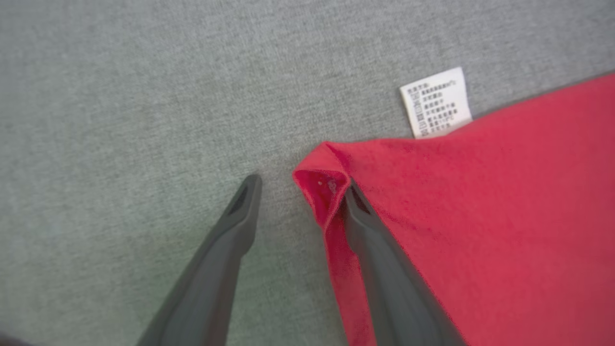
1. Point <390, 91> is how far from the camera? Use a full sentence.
Measured from the camera, point <390, 91> is 3.8 in away.
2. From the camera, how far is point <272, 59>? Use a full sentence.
As far as I can tell, point <272, 59> is 3.9 in from the camera.
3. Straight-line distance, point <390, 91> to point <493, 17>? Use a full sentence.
Measured in 3D, the distance from point <390, 91> to point <493, 17> is 2.3 in.
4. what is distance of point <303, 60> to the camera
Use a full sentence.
Along the camera's viewing axis, point <303, 60> is 3.9 in out.
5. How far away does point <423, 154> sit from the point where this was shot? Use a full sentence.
Point <423, 154> has a depth from the camera of 3.9 in.
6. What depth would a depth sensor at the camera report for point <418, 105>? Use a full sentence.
The camera is separated from point <418, 105> by 3.8 in.
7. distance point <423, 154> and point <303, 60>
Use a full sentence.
Measured in 3D, the distance from point <423, 154> to point <303, 60> is 2.5 in.
